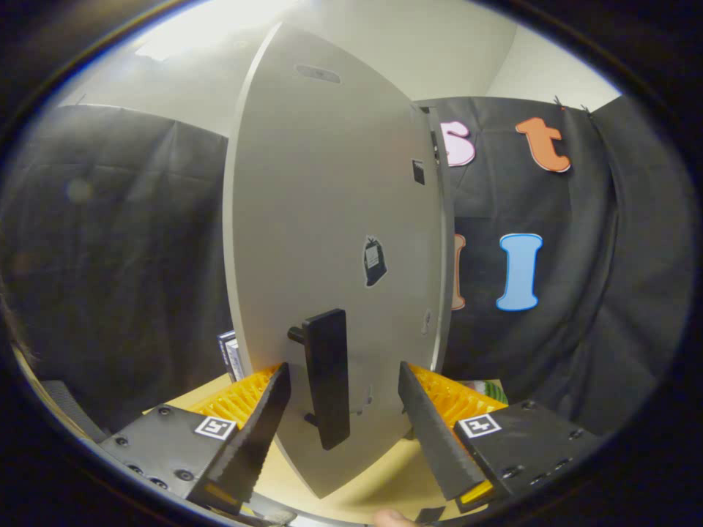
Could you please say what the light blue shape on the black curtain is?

A cut-out letter, like an "l"

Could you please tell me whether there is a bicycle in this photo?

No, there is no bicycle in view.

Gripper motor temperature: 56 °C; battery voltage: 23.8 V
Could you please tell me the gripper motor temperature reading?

56 °C

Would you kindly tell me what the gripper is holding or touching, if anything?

The gripper doesn't appear to be holding anything; its open jaws are on either side of a black handle.

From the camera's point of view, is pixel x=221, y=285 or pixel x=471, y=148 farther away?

pixel x=221, y=285

